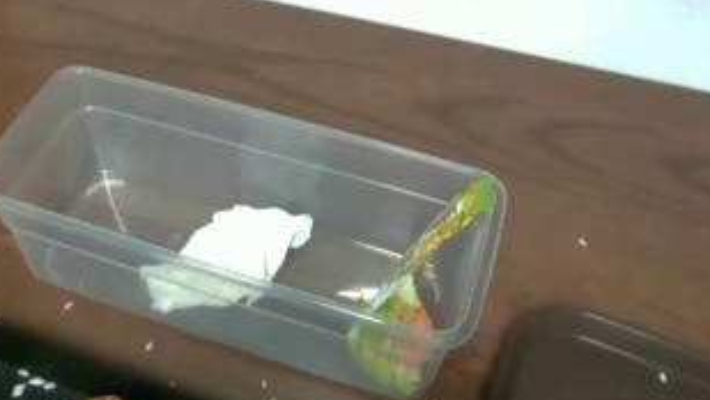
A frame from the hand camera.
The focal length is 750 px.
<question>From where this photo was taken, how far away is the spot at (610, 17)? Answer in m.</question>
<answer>Around 0.685 m.</answer>
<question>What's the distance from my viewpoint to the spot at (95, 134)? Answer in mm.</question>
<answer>Roughly 545 mm from the viewpoint.</answer>
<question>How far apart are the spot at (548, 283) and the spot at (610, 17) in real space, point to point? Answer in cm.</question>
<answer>About 26.1 cm.</answer>
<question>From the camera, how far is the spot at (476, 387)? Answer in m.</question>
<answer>Roughly 0.495 m from the viewpoint.</answer>
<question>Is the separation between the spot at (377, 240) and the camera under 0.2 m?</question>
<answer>No</answer>
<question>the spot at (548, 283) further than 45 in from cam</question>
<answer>No</answer>
